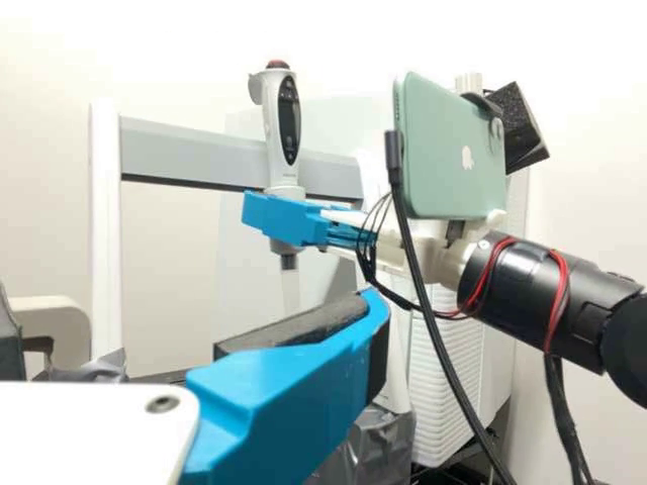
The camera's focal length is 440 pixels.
Q1. Between the pipette near column 279, row 116 and the spot at column 579, row 69, which is further from where the shot was taken? Answer in a sentence.
A1. Between the spot at column 579, row 69 and the pipette near column 279, row 116, the greater distance from the camera belongs to the spot at column 579, row 69.

Q2. I'd like the distance from the camera to the spot at column 23, row 101. Answer in metres. Answer in a sentence.
A2. The image puts the spot at column 23, row 101 at a depth of 0.710 m.

Q3. What's the camera depth reading for the spot at column 62, row 222 in metres? Answer in a sentence.
A3. The image puts the spot at column 62, row 222 at a depth of 0.757 m.

Q4. If I'm looking through this camera, how far away is the spot at column 348, row 70 in metres? Answer in a sentence.
A4. In camera coordinates, the spot at column 348, row 70 has a depth of 0.947 m.

Q5. How far from the camera would you say the spot at column 496, row 375 is in metres? Answer in a sentence.
A5. The spot at column 496, row 375 has a depth from the camera of 0.636 m.

Q6. What's the camera depth reading for the spot at column 175, row 344 in metres? Answer in a sentence.
A6. In this image, the depth of the spot at column 175, row 344 is roughly 0.899 m.

Q7. How far back from the lens is the spot at column 637, row 209 in metres? Answer in a sentence.
A7. The depth of the spot at column 637, row 209 is 0.632 m.

